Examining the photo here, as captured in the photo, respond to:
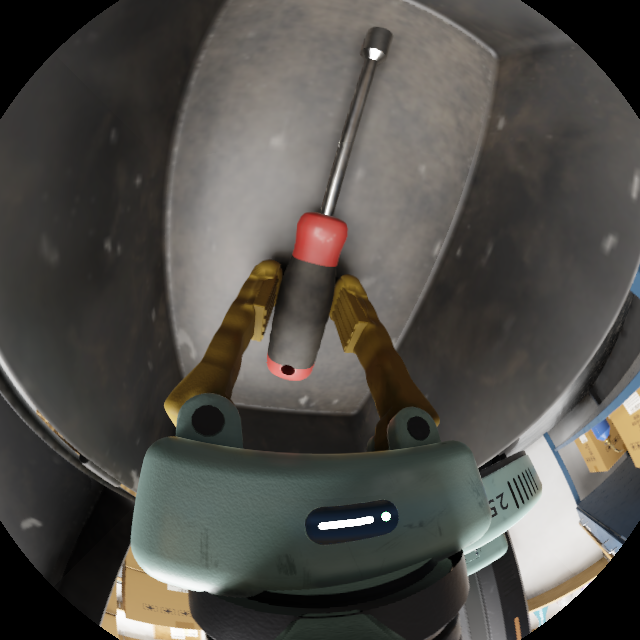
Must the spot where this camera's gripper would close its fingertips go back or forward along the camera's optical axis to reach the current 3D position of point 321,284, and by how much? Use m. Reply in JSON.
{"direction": "back", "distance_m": 0.022}

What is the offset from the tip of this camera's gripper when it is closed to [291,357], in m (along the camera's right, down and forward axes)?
(-0.009, 0.040, -0.002)

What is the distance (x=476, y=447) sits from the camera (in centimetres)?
9.1

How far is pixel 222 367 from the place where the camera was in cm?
6.8

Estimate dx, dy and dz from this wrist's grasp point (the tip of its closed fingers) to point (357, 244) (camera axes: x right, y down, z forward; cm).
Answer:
(3.1, -2.9, 0.0)

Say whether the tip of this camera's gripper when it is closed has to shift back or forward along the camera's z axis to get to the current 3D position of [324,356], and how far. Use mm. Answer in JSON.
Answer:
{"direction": "forward", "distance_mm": 51}

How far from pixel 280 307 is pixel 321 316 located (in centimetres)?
2.2

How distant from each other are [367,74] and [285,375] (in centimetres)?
18.1

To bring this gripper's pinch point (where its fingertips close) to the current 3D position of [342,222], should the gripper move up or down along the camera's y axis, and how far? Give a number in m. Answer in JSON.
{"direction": "up", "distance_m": 0.029}

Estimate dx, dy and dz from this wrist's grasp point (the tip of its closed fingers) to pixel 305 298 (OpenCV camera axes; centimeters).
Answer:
(0.1, 0.7, -2.0)

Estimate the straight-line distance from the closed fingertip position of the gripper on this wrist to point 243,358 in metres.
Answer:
0.087

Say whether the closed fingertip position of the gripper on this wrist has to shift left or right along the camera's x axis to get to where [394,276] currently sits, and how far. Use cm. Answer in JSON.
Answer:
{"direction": "right", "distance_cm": 6.0}

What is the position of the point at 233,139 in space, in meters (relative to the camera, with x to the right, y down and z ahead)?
(-0.047, -0.099, 0.090)

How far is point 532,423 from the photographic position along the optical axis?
0.064m

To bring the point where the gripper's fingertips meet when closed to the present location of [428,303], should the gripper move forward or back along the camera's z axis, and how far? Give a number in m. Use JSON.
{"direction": "forward", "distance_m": 0.021}

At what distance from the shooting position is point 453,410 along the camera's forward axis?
116 mm

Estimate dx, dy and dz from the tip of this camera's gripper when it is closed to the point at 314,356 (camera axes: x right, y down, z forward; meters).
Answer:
(0.005, 0.040, 0.004)

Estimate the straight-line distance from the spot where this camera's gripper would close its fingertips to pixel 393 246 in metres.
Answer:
0.063

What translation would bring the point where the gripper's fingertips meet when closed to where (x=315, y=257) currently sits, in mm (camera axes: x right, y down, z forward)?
(6, -12, -27)
